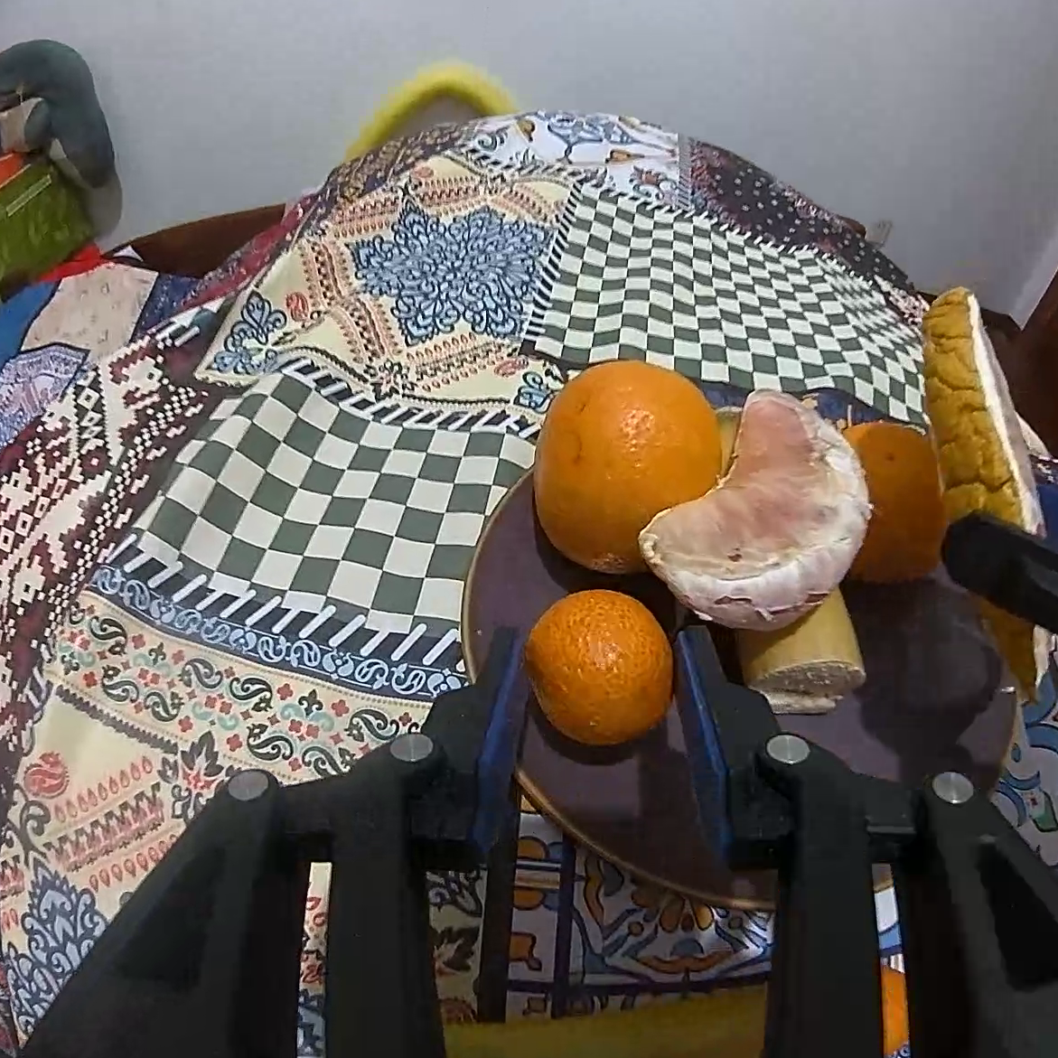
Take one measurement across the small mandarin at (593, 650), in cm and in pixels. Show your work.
Physical size ≈ 3.5 cm
Endpoints: (570, 594), (632, 741)
Size in the image = √((632 − 570)² + (741 − 594)²) = 160 px
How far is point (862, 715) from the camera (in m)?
0.16
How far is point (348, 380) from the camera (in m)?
0.22
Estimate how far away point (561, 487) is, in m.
0.15
